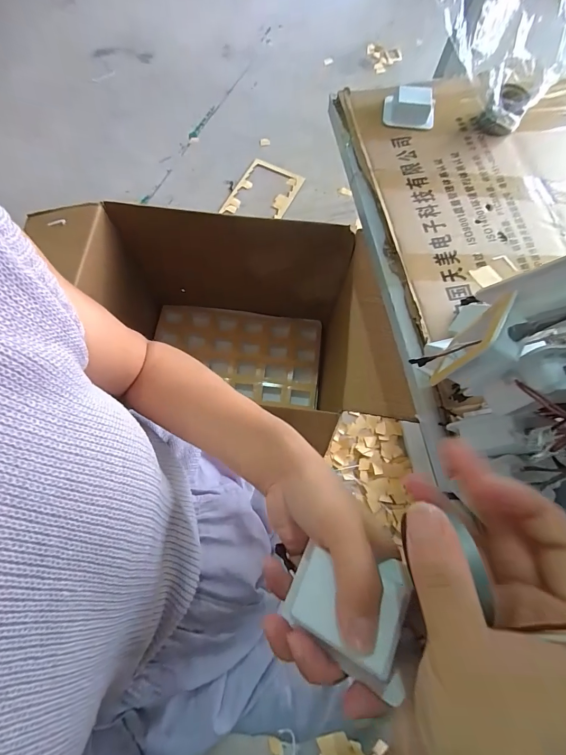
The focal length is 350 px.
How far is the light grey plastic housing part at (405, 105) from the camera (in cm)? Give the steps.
Opposite edges: (382, 108), (434, 108)
Physical size ≈ 8.3 cm
Apparent size = 434 - 382 = 52 px
Depth = focal length * physical size / apparent size = 350 * 8.3 / 52 = 55.9 cm
